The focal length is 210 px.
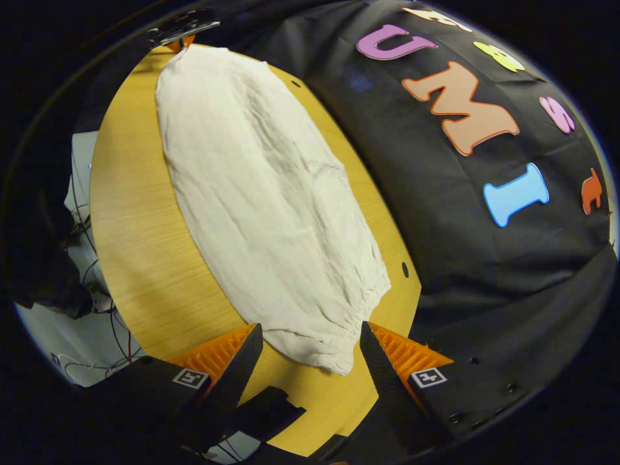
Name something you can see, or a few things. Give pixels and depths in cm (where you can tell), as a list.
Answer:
- worktop [136,213]: 11.6 cm
- gathered elastic waist [344,322]: 23.2 cm
- black booth wall [479,258]: 54.9 cm
- trousers [267,206]

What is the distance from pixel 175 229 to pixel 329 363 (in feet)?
0.69

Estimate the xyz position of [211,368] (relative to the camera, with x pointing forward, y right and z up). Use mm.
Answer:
(74, -50, -77)

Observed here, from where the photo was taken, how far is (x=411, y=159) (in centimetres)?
60.7

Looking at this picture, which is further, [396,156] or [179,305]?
[396,156]

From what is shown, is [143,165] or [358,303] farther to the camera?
[358,303]

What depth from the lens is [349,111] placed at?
26.24 inches

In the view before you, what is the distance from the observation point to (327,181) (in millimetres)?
404

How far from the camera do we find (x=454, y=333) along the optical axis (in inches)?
24.25

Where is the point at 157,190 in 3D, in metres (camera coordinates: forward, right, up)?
(0.137, -0.128, 0.041)

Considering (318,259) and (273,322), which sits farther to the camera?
(318,259)

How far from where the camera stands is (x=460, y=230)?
1.867 feet

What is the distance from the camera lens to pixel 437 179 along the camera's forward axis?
573 millimetres

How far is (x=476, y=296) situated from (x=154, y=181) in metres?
0.99

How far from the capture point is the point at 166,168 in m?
0.15

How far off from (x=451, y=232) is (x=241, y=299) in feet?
2.30

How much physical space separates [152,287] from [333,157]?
47.2 cm

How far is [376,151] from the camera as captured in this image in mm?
683
